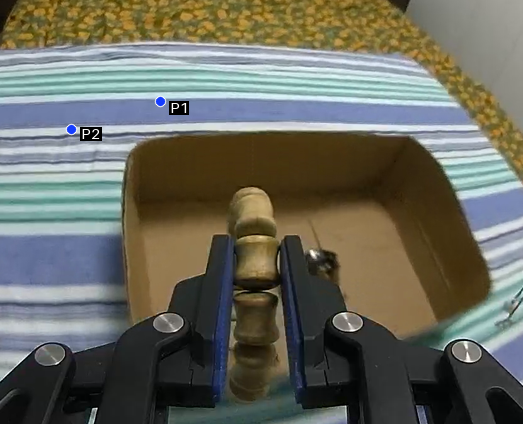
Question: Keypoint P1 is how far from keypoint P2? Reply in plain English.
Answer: The actual distance between keypoint P2 and keypoint P1 is close to 12.1 cm.

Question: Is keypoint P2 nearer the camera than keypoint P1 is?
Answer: Yes.

